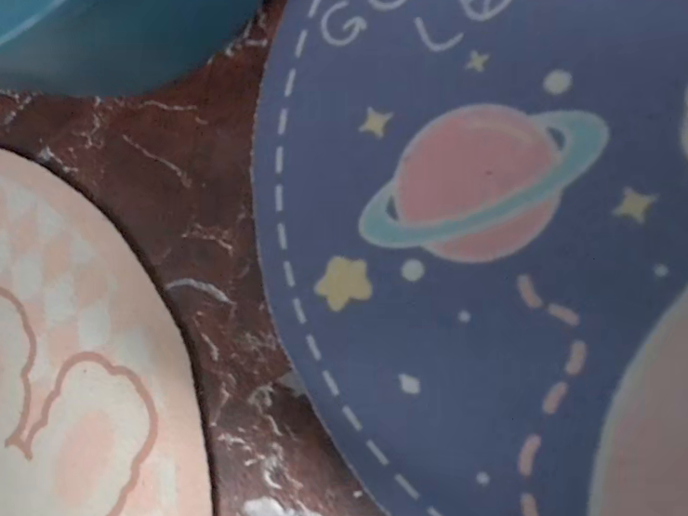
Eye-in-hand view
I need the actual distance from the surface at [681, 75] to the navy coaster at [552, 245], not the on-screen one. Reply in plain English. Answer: Somewhere around 3.2 centimeters.
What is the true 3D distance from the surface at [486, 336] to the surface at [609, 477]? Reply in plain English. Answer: About 3.0 centimeters apart.
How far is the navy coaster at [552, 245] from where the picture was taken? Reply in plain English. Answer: I'd say 13.6 centimeters.
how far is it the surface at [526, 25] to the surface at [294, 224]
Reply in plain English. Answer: ~5.4 centimeters
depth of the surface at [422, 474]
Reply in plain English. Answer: 13.5 centimeters, roughly.
